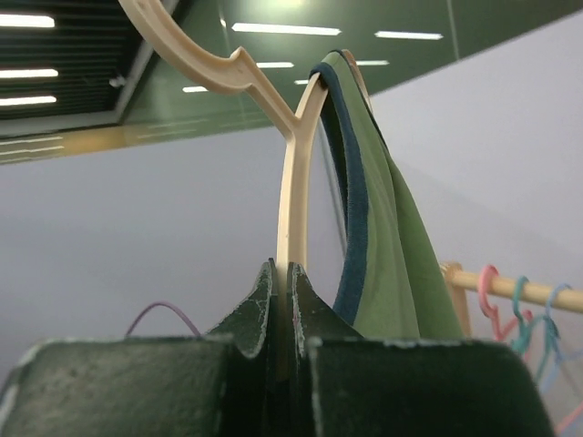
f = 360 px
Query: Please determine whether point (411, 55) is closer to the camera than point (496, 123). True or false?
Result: false
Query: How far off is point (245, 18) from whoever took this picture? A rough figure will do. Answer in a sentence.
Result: From the viewpoint of this photo, point (245, 18) is 1.44 meters away.
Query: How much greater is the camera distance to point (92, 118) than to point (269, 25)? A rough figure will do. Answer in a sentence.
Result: The depth gap between point (269, 25) and the farther point (92, 118) is 1.53 meters.
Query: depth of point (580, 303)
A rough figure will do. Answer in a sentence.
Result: From the viewpoint of this photo, point (580, 303) is 0.42 meters away.
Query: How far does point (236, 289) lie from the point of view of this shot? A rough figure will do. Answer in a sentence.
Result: Seen from the camera, point (236, 289) lies at a depth of 0.95 meters.
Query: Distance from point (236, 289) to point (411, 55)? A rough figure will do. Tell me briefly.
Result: Straight-line distance, point (411, 55) to point (236, 289): 0.78 meters.
